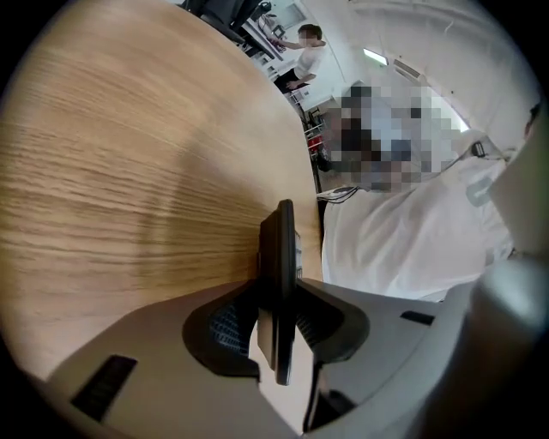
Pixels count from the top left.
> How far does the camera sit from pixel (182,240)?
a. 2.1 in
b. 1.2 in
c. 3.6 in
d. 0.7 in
c
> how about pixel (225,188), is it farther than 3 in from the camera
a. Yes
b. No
a
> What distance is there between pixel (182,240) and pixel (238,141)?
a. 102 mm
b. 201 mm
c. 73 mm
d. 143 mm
d
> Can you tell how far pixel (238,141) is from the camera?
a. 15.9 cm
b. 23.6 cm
a
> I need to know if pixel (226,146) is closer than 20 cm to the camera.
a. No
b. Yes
b
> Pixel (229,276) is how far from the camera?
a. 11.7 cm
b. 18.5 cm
a
